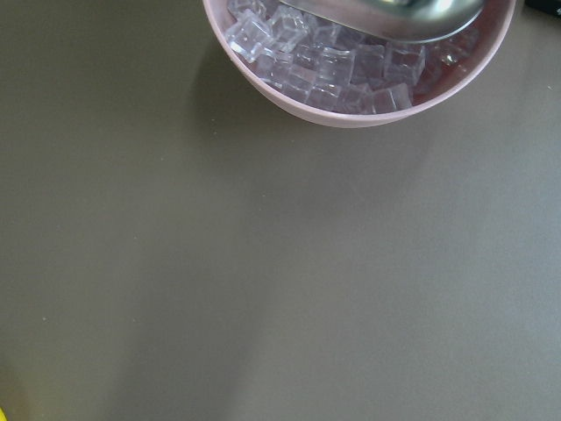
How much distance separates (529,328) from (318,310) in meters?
0.17

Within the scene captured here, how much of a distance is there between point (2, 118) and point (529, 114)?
44.4cm

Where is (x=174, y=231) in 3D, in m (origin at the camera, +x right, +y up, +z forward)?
(-0.087, -0.018, 0.329)

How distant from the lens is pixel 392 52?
10.87 inches

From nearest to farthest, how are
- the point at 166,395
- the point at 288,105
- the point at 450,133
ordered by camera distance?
the point at 288,105, the point at 166,395, the point at 450,133

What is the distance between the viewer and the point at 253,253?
327 millimetres

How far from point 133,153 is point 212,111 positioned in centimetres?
7.4

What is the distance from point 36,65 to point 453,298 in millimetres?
398

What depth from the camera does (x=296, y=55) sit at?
0.29 meters

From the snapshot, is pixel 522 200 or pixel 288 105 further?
pixel 522 200

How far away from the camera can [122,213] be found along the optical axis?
1.086ft

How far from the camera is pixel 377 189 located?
0.33m

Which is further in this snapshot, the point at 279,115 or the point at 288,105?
the point at 279,115

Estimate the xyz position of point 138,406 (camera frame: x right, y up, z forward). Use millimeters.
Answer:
(-111, -153, 314)

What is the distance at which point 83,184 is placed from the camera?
1.095ft

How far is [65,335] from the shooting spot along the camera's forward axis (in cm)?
32.0

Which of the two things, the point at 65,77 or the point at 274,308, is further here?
the point at 65,77

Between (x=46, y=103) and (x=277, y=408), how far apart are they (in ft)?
1.03

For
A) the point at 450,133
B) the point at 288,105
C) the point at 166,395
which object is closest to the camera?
the point at 288,105

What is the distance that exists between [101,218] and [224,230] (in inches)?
3.99

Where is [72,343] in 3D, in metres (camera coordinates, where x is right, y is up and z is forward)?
(-0.165, -0.106, 0.319)

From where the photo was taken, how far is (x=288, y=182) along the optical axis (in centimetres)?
33.4

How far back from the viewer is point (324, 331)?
0.32 metres
